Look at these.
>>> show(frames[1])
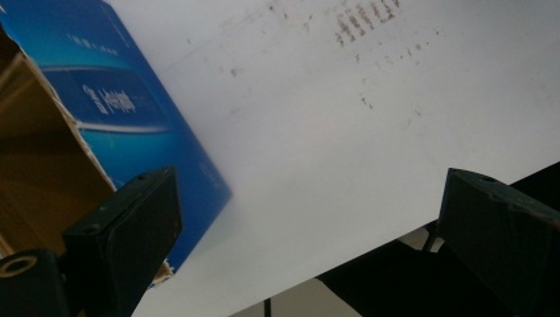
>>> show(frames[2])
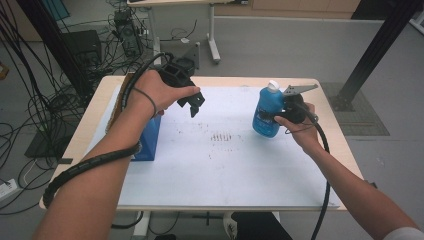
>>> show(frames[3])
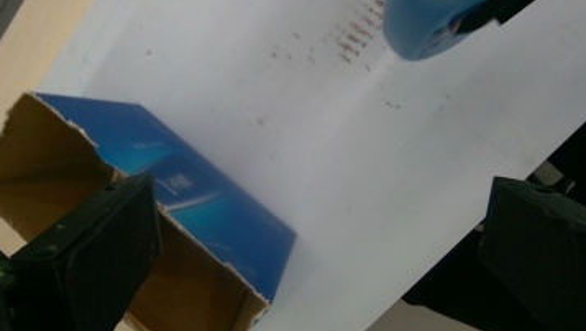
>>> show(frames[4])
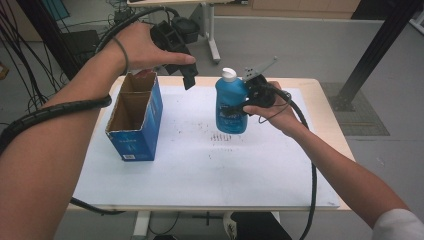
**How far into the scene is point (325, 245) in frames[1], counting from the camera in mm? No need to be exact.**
344 mm

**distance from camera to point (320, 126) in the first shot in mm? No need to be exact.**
318 mm

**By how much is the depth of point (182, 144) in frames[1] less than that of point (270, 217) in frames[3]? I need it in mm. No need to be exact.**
122 mm

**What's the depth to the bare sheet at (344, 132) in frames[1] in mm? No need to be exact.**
318 mm

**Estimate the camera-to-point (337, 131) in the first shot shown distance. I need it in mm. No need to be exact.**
318 mm

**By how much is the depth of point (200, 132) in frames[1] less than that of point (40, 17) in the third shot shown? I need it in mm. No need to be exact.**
97 mm

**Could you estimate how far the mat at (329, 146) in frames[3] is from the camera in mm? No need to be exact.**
405 mm

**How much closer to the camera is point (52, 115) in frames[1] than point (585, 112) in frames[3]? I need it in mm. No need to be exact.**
138 mm

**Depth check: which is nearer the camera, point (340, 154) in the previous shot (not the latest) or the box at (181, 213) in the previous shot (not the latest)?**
the box at (181, 213) in the previous shot (not the latest)

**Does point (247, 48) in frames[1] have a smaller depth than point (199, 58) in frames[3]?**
yes

